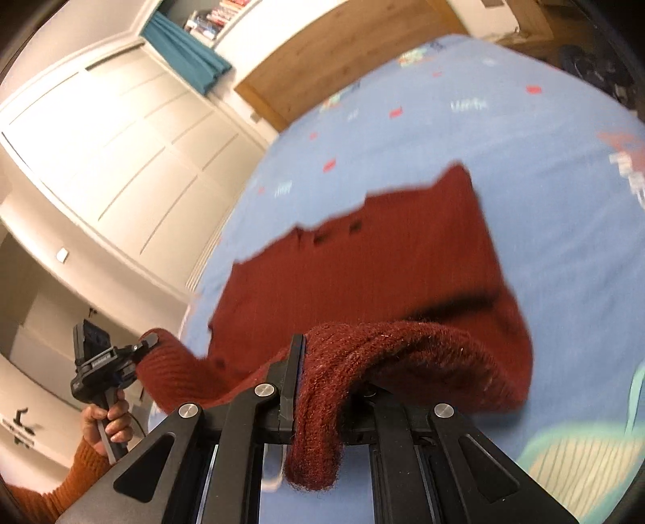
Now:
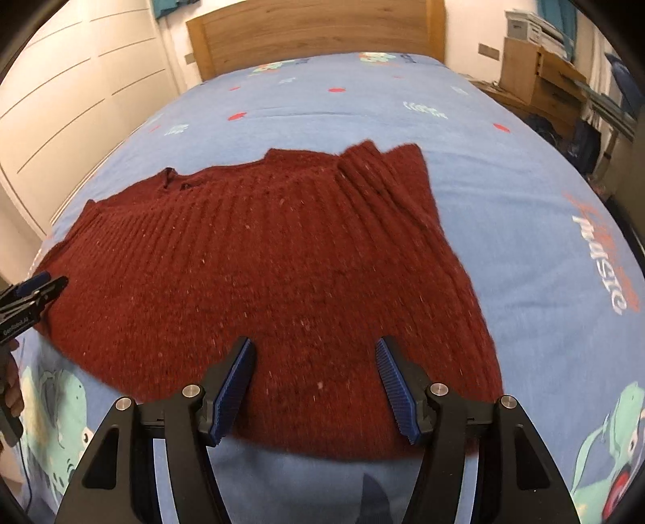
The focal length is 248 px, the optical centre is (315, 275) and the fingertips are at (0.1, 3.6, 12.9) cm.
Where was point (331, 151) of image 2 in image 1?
[408, 180]
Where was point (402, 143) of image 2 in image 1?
[452, 162]
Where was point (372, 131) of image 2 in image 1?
[434, 148]
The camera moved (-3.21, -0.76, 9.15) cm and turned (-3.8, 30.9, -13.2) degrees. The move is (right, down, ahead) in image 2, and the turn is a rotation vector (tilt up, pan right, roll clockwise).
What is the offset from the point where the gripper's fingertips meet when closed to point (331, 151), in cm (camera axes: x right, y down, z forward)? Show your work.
Match in image 1: (408, 180)
Lens distortion: too large to triangulate
Depth ≈ 24.3 cm
Right of the camera ≈ 1.7 cm
Down from the camera ≈ -13.3 cm
From the fingertips = (right, down, depth) − fingertips = (1.7, -13.3, 24.3) − (0.1, 3.6, 12.9) = (1.6, -16.9, 11.4) cm
Is that point where the fingertips would close? no
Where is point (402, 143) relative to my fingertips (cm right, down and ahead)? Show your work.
Match in image 1: (452, 162)
Lens distortion: too large to triangulate
Depth ≈ 24.9 cm
Right of the camera ≈ 10.2 cm
Down from the camera ≈ -15.6 cm
From the fingertips = (right, down, depth) − fingertips = (10.2, -15.6, 24.9) − (0.1, 3.6, 12.9) = (10.1, -19.2, 12.0) cm
Is that point where the fingertips would close? no
